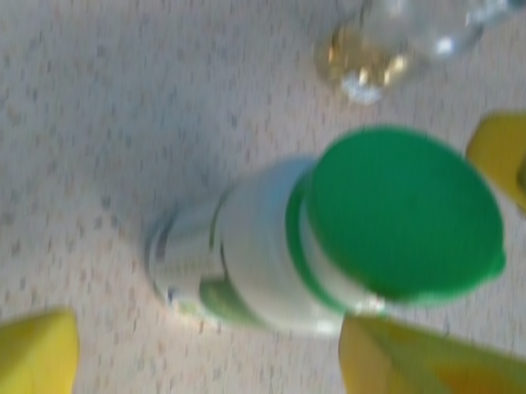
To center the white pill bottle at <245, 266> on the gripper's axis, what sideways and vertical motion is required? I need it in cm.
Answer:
1.0 cm right, 0.1 cm up
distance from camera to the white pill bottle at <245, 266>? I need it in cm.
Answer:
About 11.2 cm
